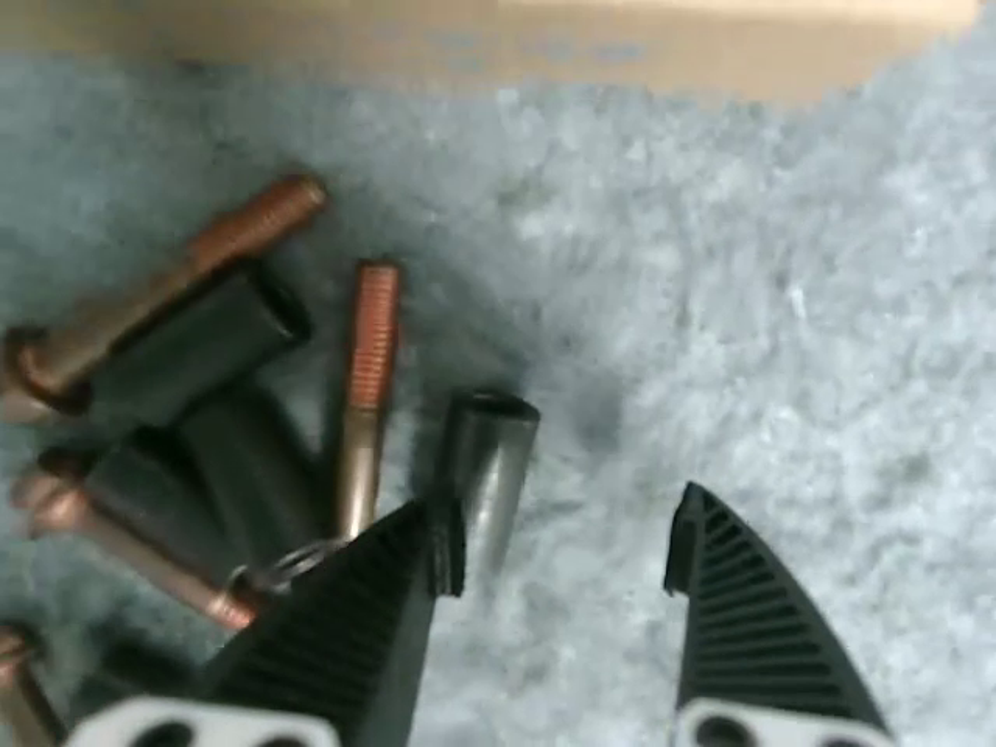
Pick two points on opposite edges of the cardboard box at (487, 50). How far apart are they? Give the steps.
Actual span ≈ 15.9 cm
Edge pixels: (52, 50), (917, 50)
Span in pixels = 917 − 52 = 865 px
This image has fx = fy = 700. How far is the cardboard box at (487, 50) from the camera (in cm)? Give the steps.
Distance from the camera = focal length × actual span / span in pixels = 700 × 15.9 / 865 = 12.9 cm
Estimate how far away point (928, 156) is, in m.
0.127
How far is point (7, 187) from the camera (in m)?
0.138
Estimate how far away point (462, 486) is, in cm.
13.0
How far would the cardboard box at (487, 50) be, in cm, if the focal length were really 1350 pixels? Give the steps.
Distance from the camera = focal length × actual span / span in pixels = 1350 × 15.9 / 865 = 24.8 cm
